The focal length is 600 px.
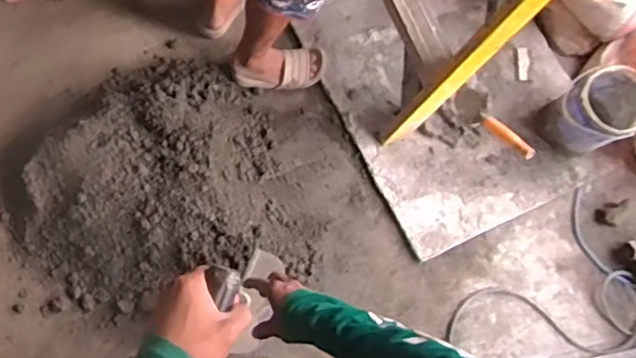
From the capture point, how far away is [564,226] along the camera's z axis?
5.382 ft

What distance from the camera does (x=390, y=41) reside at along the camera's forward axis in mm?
1649

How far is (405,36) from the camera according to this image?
144.3 cm

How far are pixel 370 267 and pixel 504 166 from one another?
1.461 feet

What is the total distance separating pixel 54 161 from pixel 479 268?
1.077 meters

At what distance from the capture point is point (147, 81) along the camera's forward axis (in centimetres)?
152.6

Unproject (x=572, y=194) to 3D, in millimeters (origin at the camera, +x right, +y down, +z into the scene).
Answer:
(644, 41, 1653)

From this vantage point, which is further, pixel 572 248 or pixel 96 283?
pixel 572 248

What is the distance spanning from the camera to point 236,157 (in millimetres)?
1484

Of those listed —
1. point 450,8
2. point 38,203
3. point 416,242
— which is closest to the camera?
point 38,203

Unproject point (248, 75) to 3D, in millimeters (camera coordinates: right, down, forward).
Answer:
(-188, -273, 1560)

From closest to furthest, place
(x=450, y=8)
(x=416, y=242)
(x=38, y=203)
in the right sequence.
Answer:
(x=38, y=203) → (x=416, y=242) → (x=450, y=8)

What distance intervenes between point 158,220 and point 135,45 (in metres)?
0.529

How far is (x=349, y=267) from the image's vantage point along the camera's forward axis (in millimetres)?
1501

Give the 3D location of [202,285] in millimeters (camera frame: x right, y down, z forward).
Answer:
(-104, 95, 521)

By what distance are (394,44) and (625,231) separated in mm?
755

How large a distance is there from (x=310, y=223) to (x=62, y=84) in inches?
28.39

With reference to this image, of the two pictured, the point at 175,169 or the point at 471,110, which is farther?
the point at 471,110

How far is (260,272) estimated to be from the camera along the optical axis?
4.155ft

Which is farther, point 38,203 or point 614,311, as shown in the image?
point 614,311

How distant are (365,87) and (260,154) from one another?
347 mm

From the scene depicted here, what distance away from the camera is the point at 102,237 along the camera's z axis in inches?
52.20

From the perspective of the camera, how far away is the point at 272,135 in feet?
5.135
